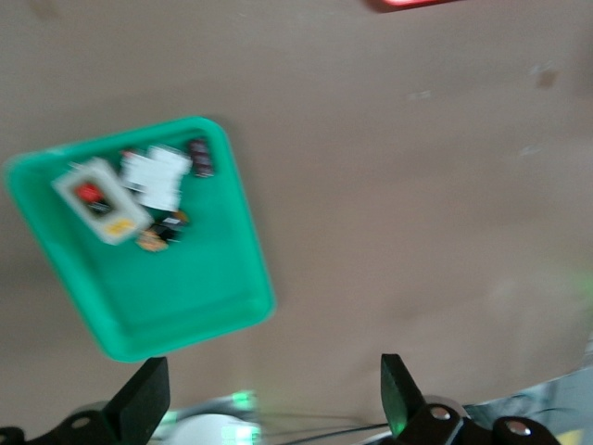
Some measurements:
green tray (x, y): x=186, y=297
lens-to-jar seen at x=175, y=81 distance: no jar visible
